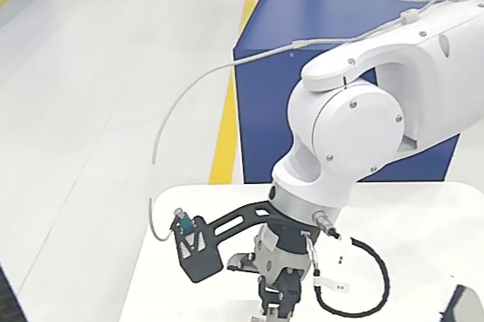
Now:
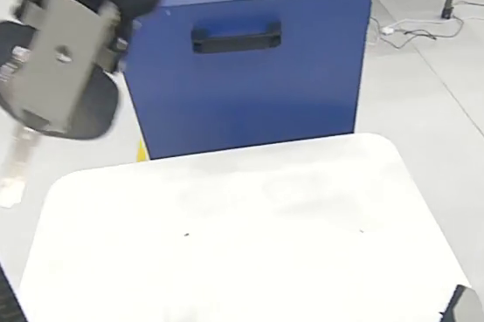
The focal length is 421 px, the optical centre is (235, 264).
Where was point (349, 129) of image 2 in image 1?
[440, 177]
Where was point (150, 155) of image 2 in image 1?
[245, 178]
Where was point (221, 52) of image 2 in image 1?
hidden
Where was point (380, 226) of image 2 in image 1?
[469, 274]
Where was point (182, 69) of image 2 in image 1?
hidden
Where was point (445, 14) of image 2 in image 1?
out of view
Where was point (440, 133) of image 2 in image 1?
out of view
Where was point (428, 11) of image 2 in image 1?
out of view
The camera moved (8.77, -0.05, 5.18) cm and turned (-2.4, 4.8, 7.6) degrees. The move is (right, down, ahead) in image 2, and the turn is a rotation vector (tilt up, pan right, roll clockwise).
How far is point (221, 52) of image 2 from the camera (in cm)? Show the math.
Same point in image 1: hidden, so can't triangulate
Depth ≈ 64.4 cm
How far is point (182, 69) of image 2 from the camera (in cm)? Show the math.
Same point in image 1: hidden, so can't triangulate
Depth ≈ 68.0 cm
